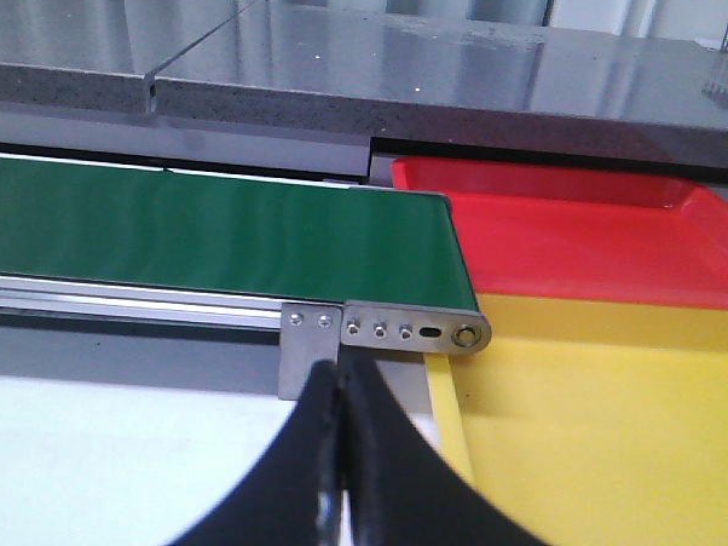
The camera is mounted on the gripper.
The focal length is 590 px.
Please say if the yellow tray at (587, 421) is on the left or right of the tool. Right
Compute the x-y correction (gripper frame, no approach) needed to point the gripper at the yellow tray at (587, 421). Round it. Right by 14 cm, down by 15 cm
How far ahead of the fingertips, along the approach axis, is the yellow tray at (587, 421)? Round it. 19 cm
